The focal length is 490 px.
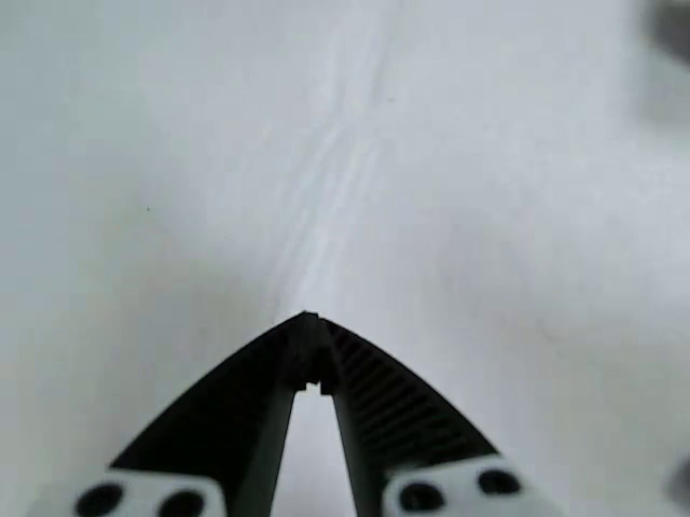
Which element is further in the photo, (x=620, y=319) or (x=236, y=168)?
(x=236, y=168)

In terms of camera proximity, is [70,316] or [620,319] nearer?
[620,319]

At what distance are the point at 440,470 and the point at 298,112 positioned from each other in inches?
8.50

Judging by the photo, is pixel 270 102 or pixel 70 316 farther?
pixel 270 102

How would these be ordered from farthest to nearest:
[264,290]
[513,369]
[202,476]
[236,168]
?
[236,168], [264,290], [513,369], [202,476]

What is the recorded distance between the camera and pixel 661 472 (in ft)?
0.59

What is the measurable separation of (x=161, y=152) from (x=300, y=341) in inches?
7.11

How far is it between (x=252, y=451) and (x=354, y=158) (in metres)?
0.18

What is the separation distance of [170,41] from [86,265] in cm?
14.2

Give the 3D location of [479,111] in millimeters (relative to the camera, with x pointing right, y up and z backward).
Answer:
(68, 74, -248)

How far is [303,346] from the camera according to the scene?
4.74 inches

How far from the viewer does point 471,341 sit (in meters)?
0.21

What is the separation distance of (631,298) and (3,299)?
0.949ft

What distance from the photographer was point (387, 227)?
23.0cm

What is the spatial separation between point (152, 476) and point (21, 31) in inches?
13.26

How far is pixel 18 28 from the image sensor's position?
0.31 m

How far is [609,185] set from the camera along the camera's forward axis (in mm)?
225

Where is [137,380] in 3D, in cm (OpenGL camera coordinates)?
(-9.2, -5.5, -21.7)

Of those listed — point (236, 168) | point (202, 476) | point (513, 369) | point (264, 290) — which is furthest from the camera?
point (236, 168)

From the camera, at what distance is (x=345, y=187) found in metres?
0.24

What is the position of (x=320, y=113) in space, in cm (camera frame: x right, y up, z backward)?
(-1.3, 7.6, -25.8)

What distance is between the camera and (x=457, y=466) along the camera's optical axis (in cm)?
8.0

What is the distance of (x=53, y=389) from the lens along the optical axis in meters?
0.22
